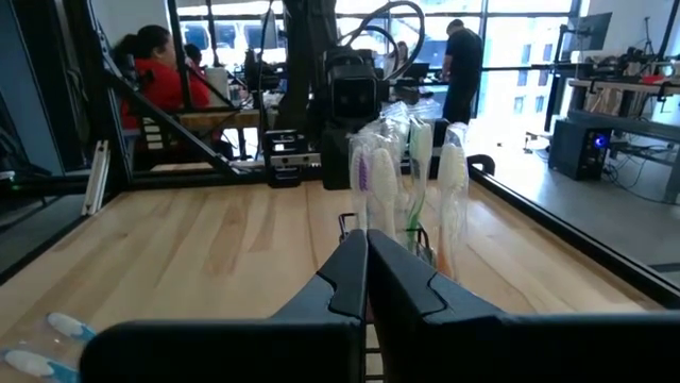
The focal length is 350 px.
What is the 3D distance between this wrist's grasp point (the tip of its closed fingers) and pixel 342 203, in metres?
0.508

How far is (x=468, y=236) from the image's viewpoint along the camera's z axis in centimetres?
49.5

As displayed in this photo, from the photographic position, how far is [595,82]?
10.224 ft

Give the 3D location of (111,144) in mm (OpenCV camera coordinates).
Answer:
(-444, -85, 664)

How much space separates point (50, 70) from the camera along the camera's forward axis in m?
2.974

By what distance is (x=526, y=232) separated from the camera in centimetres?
50.0

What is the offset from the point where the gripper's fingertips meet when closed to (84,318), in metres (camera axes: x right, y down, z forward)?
(-0.274, 0.116, 0.242)

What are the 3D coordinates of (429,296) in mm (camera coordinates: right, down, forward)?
(17, 20, 64)

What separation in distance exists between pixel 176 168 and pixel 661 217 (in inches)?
118.32

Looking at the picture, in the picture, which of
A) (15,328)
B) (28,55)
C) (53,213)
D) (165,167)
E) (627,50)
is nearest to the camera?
(15,328)

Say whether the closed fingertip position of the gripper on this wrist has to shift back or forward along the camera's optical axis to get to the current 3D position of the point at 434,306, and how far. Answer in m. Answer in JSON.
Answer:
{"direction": "back", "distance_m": 0.049}

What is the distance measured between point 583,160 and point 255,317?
3.403m

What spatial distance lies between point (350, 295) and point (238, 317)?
32.6cm

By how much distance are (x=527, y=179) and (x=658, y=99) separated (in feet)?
3.444

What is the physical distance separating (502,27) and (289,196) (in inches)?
183.63

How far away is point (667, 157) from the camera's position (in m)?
2.693

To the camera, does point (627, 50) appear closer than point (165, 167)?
No

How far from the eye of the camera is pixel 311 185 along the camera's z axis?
0.706 m

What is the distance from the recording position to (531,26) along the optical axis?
4.227 metres

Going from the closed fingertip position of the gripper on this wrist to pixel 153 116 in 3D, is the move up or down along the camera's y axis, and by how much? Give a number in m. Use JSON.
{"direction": "up", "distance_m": 0.158}

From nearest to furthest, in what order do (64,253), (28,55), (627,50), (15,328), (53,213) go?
(15,328)
(64,253)
(53,213)
(28,55)
(627,50)

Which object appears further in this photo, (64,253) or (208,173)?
(208,173)

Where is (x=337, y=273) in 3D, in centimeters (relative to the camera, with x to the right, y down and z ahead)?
(0.0, 1.8, 7.4)

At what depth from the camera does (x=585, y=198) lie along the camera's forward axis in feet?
8.654

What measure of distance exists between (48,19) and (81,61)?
3287 mm

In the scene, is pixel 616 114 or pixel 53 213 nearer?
pixel 53 213

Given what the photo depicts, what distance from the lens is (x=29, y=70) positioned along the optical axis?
2802 mm
